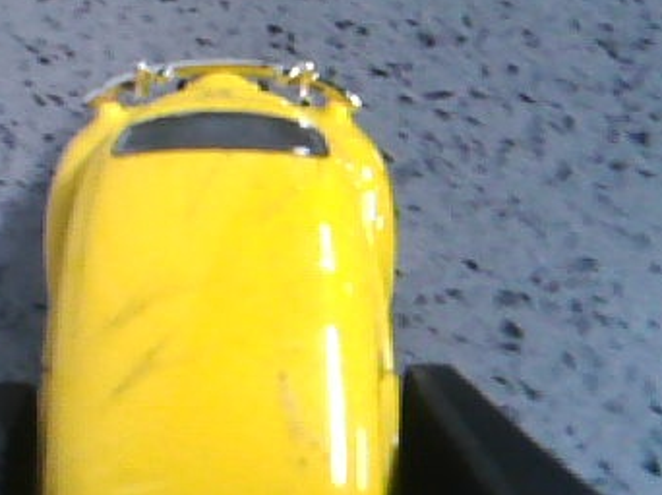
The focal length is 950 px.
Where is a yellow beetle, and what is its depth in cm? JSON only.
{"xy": [217, 399], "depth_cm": 9.1}
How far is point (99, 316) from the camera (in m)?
0.095
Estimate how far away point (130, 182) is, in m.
0.102
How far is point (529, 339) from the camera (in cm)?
14.2
